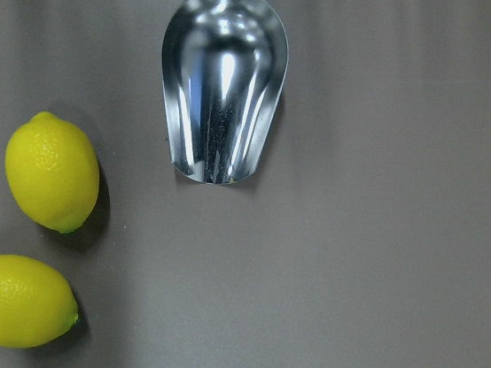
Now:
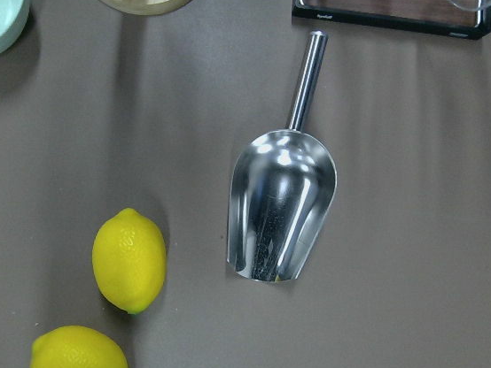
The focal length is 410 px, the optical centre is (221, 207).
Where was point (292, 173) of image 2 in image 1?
[237, 48]
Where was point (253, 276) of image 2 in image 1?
[206, 179]
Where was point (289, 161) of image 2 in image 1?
[231, 33]
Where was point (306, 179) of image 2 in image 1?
[253, 52]
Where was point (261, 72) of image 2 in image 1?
out of view
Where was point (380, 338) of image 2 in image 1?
[361, 234]
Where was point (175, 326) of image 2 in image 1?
[125, 246]
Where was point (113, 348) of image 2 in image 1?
[51, 274]
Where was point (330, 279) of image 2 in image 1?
[297, 174]
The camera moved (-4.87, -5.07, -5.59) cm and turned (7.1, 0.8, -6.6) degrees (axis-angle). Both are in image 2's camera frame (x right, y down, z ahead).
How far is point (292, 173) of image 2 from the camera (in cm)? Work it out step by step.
Same point in image 1: (237, 48)
Lens distortion: small
With the camera's turn undone = (237, 48) rotated by (-7.1, -0.8, 6.6) degrees = (245, 106)
Parallax in y = 106 - 173 = -67 px
Pixels from centre = 106 - 207 = -101 px
Depth = (focal length * move down - pixels from centre * move ahead) / parallax = (410 * (-5.07) - (-101) * (-5.59)) / (-67) = (-2078.7 - 564.59) / (-67) = -2643.29 / (-67) = 39.5 cm
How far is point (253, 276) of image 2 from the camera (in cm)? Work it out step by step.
Same point in image 1: (206, 179)
Lens distortion: small
With the camera's turn undone = (206, 179) rotated by (-7.1, -0.8, 6.6) degrees = (201, 228)
Parallax in x = 201 - 253 = -52 px
Pixels from centre = 201 - 221 = -20 px
Depth = (focal length * move right - pixels from centre * move ahead) / parallax = (410 * (-4.87) - (-20) * (-5.59)) / (-52) = (-1996.7 - 111.8) / (-52) = -2108.5 / (-52) = 40.5 cm
